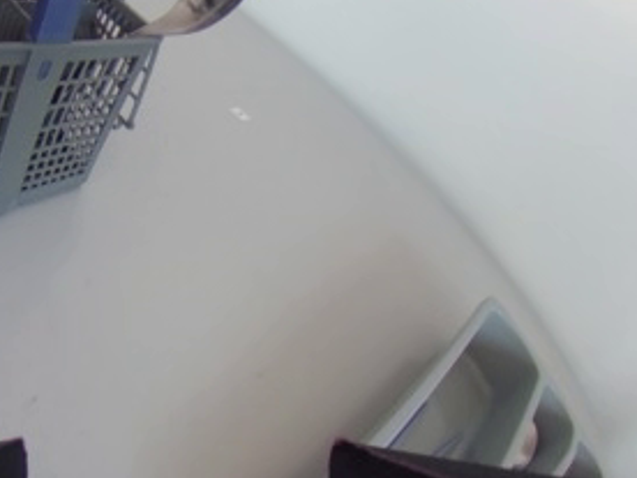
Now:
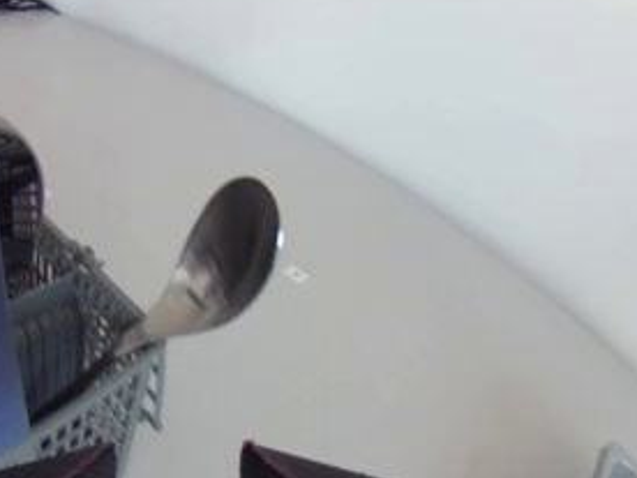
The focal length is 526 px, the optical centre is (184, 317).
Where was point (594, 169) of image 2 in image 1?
[512, 114]
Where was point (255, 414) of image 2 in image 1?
[191, 181]
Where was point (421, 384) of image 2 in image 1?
[329, 213]
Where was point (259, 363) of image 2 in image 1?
[200, 153]
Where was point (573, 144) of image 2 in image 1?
[498, 90]
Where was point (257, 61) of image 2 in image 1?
out of view
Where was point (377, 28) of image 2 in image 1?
out of view
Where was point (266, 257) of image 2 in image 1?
out of view
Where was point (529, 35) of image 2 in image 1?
out of view
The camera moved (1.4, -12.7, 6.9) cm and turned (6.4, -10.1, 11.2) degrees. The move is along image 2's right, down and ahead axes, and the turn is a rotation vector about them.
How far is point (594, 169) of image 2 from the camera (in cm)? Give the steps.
Match in image 1: (512, 114)
Lens distortion: too large to triangulate
Depth by eye: about 42.3 cm
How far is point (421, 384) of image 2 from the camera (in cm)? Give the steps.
Match in image 1: (329, 213)
Lens distortion: too large to triangulate
Depth by eye: about 37.2 cm
